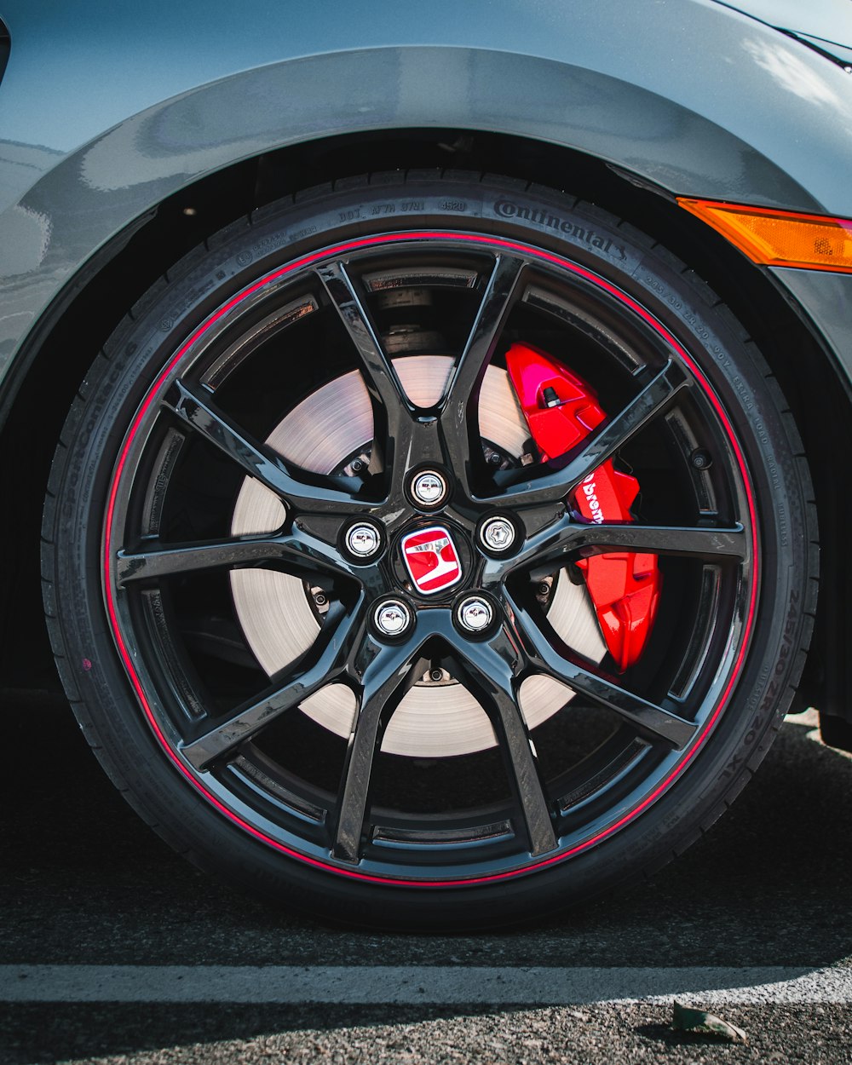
From where the picture was taken, the tire is about 1.23 m away.
The range from the camera to the red rim stripe is 1.20 m.
The red honda badge located at <431, 559> and the red brake caliper located at <595, 497> sit about 0.18 m from each other.
Taking depth into account, the wheel spoke located at <617, 541> and the red rim stripe located at <226, 311> are 0.38 m apart.
From the viewpoint of this photo, the red honda badge is 1.22 m away.
Pixel <553, 289> lies at roughly 1.23 m from the camera.
The camera sees the red brake caliper at a depth of 1.31 m.
